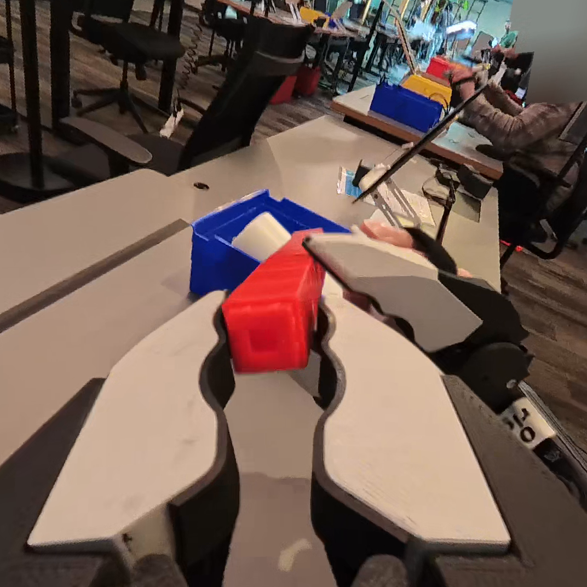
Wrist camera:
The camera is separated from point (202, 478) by 69 millimeters.
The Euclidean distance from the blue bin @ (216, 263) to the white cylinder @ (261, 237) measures 70 millimeters.
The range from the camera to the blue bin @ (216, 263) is 561 millimeters.
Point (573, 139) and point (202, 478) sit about 2041 millimeters from each other.
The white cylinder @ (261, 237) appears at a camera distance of 539 millimeters.
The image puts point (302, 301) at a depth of 115 millimeters.
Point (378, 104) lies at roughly 1958 millimeters from the camera.
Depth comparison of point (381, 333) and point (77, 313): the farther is point (77, 313).
